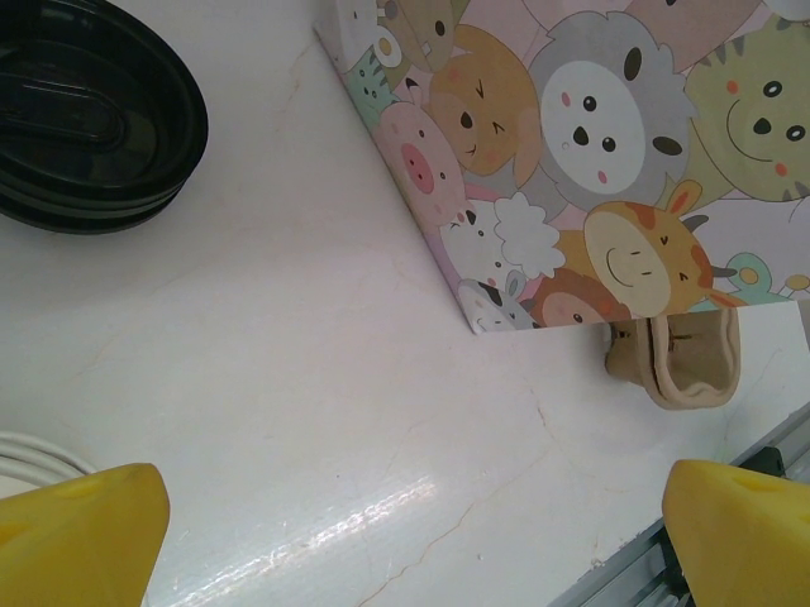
- To push the black lid at pixel 105,120 toward the gripper, which side of it should your hand go on, right or left, as seen from the camera?
- left
- Which edge of the photo, right or left, is the black lid at pixel 105,120 farther from?
- right
